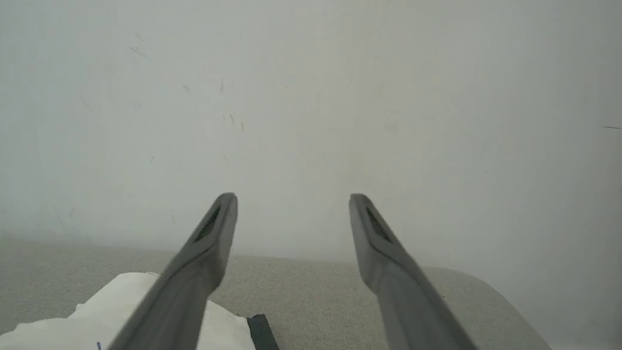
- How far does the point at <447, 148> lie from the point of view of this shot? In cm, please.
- 50.9 cm from the camera.
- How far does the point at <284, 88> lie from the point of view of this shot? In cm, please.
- 48.1 cm from the camera.
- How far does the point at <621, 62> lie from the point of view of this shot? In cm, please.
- 44.6 cm from the camera.
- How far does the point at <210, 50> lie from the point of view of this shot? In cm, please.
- 46.2 cm from the camera.
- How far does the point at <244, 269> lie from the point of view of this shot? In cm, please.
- 43.0 cm from the camera.
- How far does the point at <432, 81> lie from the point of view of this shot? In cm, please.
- 46.7 cm from the camera.
